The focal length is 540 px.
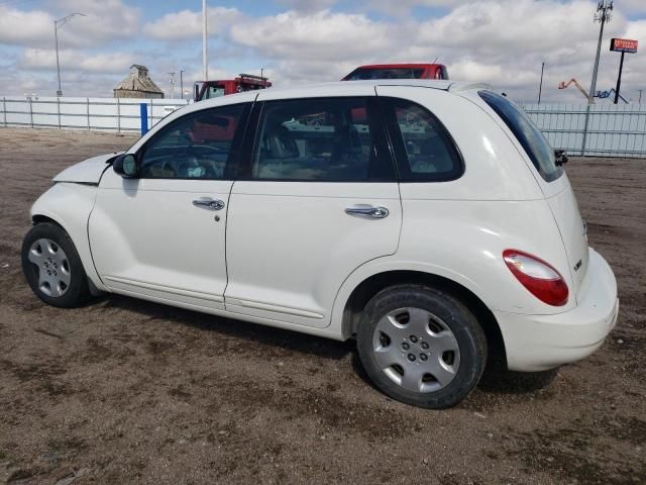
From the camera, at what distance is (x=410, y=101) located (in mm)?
3154

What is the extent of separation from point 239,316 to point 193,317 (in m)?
0.97

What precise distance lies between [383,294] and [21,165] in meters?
15.9

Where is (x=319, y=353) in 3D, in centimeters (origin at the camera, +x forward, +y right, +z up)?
(394, -3, -80)

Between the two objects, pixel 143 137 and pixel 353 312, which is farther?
pixel 143 137

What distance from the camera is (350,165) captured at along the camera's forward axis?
328 centimetres

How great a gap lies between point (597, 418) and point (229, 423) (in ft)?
6.85

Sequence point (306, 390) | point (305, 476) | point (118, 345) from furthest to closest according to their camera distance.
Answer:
1. point (118, 345)
2. point (306, 390)
3. point (305, 476)

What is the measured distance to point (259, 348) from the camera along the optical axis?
157 inches

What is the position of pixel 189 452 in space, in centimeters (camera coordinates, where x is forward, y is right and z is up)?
(276, -68, -106)

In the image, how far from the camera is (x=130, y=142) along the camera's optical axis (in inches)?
1092

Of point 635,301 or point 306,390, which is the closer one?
point 306,390

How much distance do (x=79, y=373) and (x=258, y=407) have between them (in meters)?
1.28

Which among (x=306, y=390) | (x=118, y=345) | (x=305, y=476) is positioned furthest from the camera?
(x=118, y=345)

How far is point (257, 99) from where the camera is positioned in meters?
3.68

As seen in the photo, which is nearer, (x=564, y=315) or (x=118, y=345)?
(x=564, y=315)

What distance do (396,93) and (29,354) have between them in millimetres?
3059

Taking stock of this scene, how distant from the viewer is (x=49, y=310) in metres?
4.62

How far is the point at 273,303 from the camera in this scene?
3.52 meters

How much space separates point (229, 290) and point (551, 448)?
2.14m

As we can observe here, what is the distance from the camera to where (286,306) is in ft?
11.4

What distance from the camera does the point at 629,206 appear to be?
10.2 metres

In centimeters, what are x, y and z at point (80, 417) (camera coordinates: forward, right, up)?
(305, -136, -98)
